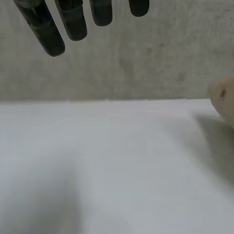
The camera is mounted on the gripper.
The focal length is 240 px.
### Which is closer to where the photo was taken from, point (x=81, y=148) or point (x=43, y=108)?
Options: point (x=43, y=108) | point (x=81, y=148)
point (x=81, y=148)

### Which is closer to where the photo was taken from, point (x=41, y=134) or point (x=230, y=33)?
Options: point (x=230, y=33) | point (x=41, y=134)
point (x=41, y=134)

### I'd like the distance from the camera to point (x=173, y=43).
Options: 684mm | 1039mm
684mm

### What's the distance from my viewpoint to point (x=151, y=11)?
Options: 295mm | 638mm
638mm

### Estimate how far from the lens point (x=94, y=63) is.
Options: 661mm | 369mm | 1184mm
661mm

